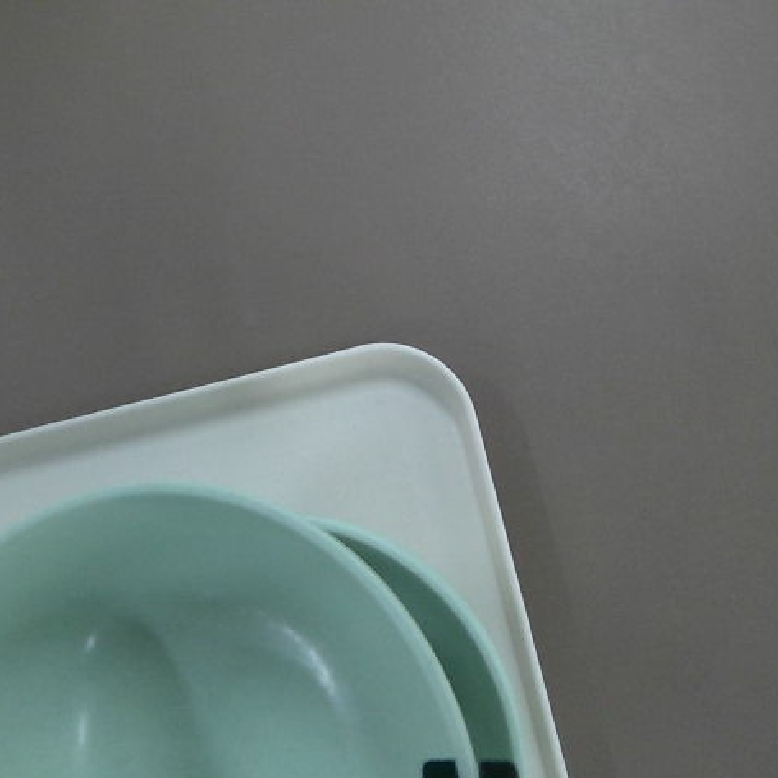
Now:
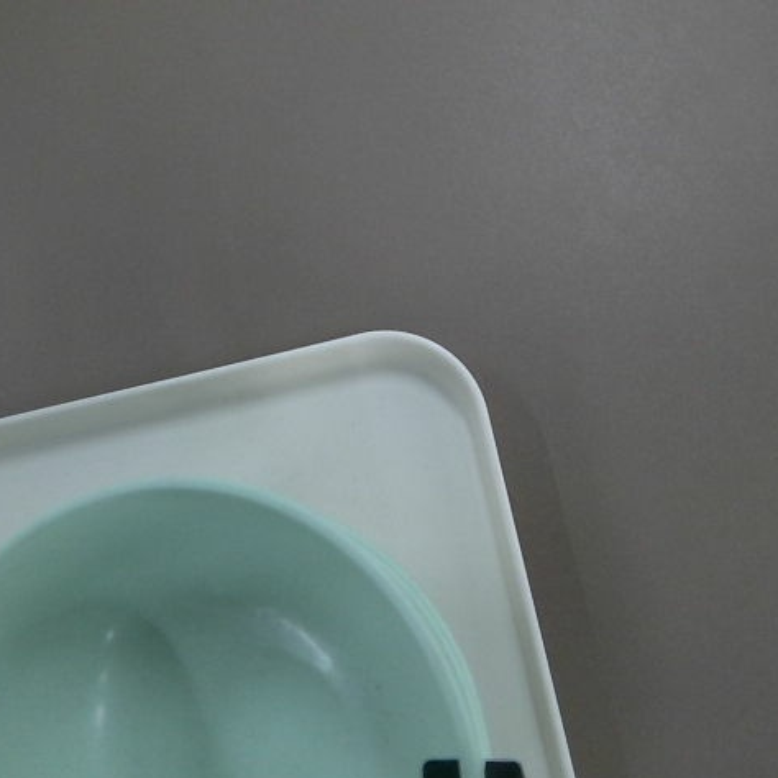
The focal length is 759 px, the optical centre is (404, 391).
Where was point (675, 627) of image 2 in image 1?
[650, 609]
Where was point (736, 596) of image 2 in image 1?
[703, 580]
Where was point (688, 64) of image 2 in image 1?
[654, 92]
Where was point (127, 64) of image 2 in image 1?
[127, 91]
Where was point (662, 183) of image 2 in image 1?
[631, 202]
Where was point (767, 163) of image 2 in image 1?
[726, 184]
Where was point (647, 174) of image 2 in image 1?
[618, 195]
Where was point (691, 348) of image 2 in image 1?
[660, 355]
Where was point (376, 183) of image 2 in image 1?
[368, 203]
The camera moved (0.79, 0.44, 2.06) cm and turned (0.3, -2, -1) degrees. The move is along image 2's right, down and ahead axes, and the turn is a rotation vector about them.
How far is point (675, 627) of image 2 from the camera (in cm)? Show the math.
Same point in image 1: (650, 609)
Lens distortion: small
With the camera's turn undone = (650, 609) rotated by (-0.3, 2, 1) degrees = (676, 621)
Parallax in y = 621 − 627 = -6 px, too small to triangulate
Depth ≈ 23.0 cm
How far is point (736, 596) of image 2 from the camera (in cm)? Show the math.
Same point in image 1: (703, 580)
Lens distortion: small
With the camera's turn undone = (703, 580) rotated by (-0.3, 2, 1) degrees = (731, 593)
Parallax in x = 731 − 736 = -5 px, too small to triangulate
Depth ≈ 23.0 cm
